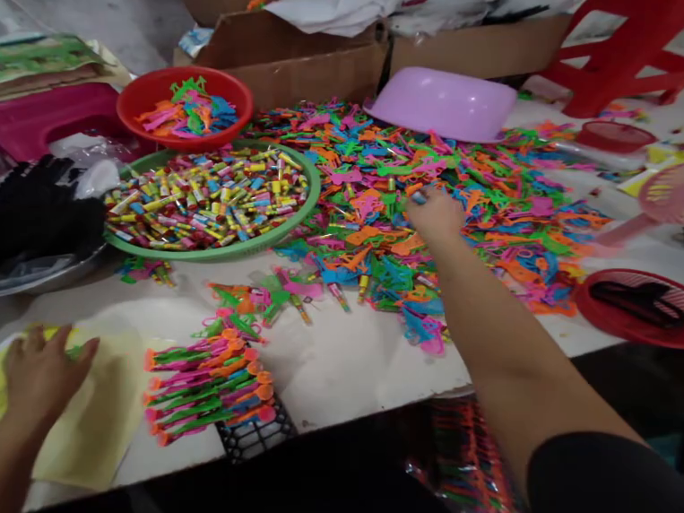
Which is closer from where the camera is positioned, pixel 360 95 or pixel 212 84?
pixel 212 84

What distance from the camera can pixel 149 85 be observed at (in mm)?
418

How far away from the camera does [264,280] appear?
45.8 centimetres

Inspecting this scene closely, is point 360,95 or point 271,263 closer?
point 271,263

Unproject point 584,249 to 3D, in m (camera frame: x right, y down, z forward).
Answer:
(0.388, -0.018, 0.554)

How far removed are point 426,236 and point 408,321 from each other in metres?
0.163

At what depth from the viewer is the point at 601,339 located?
47.5cm

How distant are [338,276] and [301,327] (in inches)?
4.67

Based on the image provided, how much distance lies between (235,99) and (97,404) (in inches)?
26.29

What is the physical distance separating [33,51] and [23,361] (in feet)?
2.003

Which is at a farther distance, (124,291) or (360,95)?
(360,95)

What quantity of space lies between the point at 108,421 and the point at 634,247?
849 millimetres

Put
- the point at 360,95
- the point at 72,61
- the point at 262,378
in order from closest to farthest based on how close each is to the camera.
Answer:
the point at 262,378
the point at 72,61
the point at 360,95

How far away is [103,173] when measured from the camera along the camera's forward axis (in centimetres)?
40.3

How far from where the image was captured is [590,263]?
0.545m

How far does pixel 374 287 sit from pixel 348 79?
682mm

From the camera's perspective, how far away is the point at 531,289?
48.7 centimetres

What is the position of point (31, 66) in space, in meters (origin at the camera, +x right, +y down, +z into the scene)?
(-0.485, -0.397, 0.346)

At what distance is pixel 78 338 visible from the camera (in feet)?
1.233

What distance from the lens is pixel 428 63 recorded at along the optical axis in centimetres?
72.4

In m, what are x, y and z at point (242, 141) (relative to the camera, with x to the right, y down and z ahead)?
(-0.199, -0.304, 0.529)

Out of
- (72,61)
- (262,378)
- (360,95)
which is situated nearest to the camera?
(262,378)

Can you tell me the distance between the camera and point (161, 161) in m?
0.469
